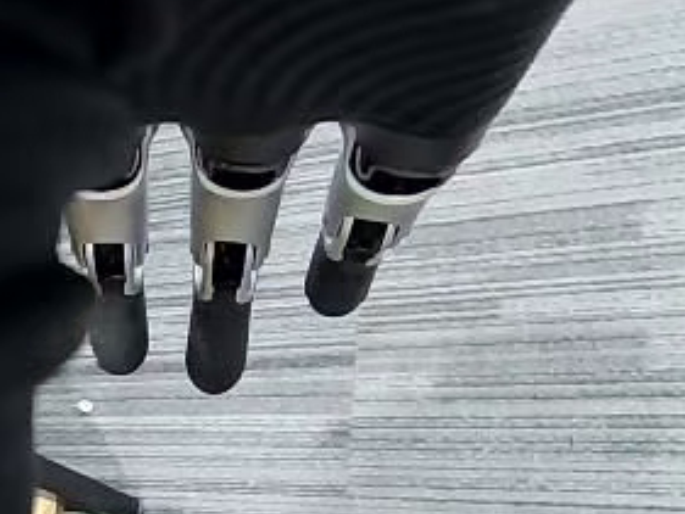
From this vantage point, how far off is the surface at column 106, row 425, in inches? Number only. 27
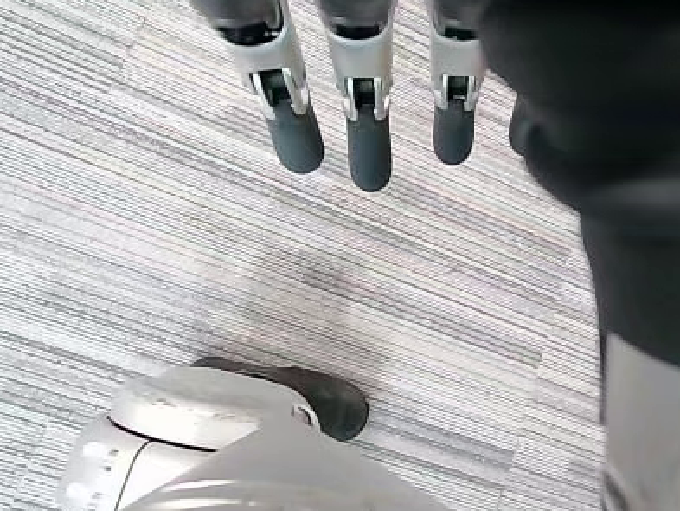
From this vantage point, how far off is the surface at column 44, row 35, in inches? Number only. 22
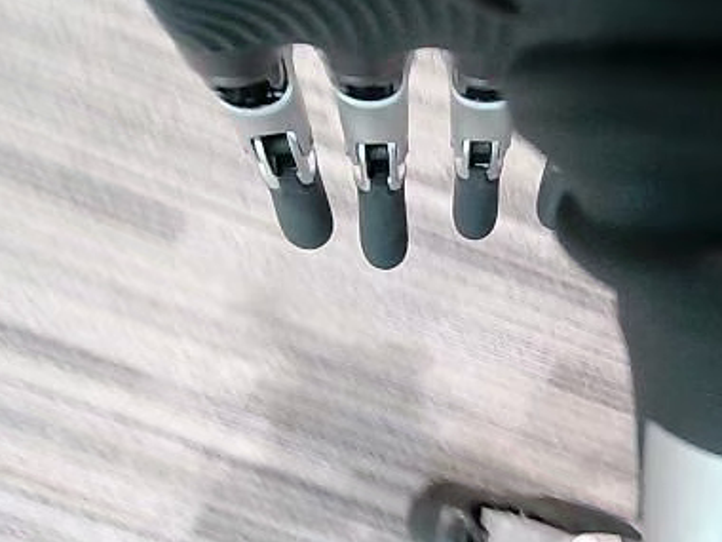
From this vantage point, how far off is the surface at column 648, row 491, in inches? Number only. 3
